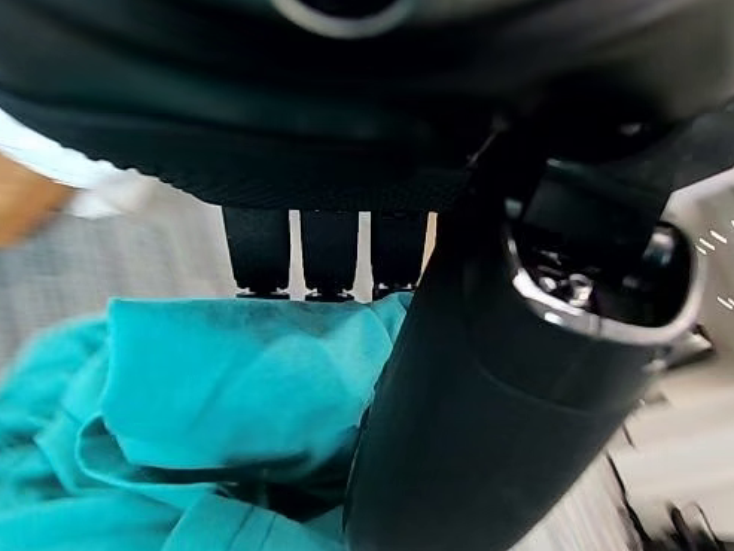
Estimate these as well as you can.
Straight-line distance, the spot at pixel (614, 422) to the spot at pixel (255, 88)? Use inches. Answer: 2.7 in.
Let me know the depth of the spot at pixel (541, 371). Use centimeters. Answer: 6.2 cm.
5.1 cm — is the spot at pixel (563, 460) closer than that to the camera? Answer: Nope.
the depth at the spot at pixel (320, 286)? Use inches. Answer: 5.9 in.
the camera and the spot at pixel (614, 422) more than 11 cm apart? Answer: Nope.
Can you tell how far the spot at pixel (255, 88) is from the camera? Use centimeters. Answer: 5.8 cm.
